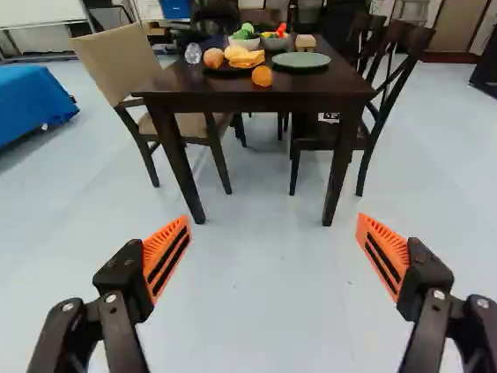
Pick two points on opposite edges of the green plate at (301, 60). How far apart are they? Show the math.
Actual size ≈ 25.1 cm
Edges: (272, 60), (330, 60)
Size in the image = 330 − 272 = 58 px
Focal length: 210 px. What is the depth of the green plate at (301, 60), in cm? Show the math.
Depth = focal length × actual size ÷ size in the image = 210 × 25.1 ÷ 58 = 90.9 cm
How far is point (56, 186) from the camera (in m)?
1.385
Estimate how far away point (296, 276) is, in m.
0.920
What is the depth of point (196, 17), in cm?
301.7
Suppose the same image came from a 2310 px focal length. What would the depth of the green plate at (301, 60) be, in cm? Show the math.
Depth = focal length × actual size ÷ size in the image = 2310 × 25.1 ÷ 58 = 999.7 cm
